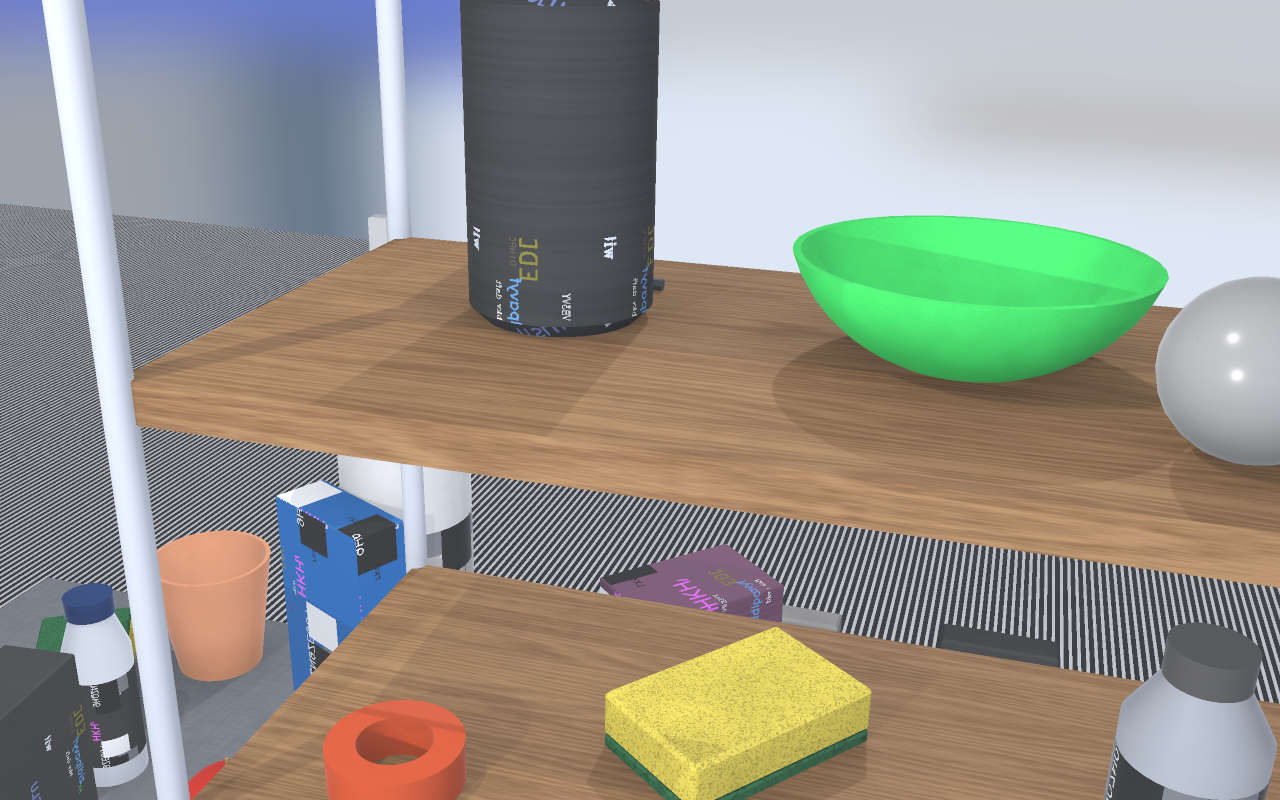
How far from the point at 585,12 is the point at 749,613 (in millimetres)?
454

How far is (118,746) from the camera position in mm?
822

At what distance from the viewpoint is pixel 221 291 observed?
495.1 cm

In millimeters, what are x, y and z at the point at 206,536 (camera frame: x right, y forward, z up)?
(-333, 975, -105)

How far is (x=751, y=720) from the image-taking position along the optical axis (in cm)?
52.5

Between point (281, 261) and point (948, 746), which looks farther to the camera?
point (281, 261)

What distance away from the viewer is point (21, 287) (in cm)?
495.1

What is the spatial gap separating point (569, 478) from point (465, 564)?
1.595ft

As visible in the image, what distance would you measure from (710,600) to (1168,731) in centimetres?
37.9

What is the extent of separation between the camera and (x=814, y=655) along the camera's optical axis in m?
0.572

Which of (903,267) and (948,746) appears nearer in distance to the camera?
(903,267)

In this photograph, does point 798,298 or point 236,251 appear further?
point 236,251

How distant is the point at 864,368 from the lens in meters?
0.463

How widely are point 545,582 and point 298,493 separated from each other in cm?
206.9

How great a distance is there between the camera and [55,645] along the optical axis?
0.918 meters

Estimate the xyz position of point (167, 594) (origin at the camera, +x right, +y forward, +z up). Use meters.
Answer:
(-0.339, 0.909, -0.139)

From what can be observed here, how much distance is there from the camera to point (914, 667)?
2.015 ft

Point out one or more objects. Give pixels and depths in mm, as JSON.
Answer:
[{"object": "bowl", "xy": [978, 278], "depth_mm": 518}]
